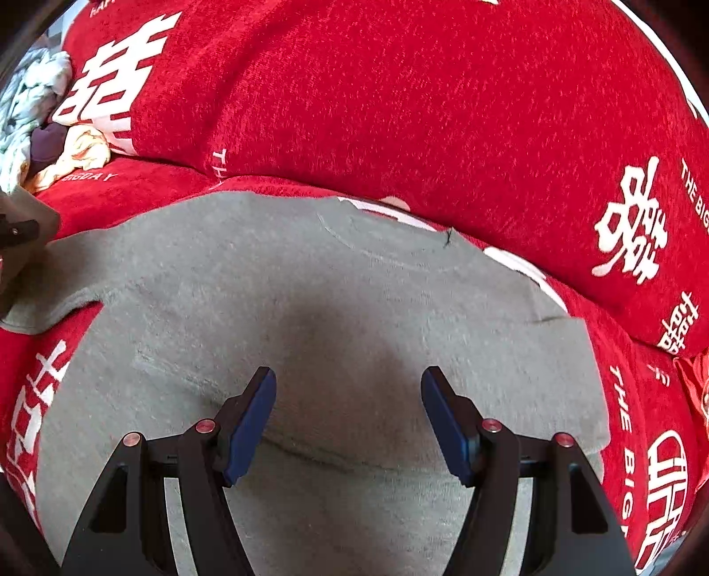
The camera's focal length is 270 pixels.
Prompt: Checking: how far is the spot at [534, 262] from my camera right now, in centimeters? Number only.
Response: 30.6

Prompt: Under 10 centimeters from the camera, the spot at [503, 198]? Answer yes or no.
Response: no

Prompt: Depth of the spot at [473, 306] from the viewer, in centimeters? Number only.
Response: 21.9

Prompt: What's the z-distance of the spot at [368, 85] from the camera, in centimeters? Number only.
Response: 20.6

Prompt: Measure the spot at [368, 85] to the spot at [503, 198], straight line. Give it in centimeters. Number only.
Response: 18.5

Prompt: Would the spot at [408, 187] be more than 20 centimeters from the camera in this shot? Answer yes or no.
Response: yes

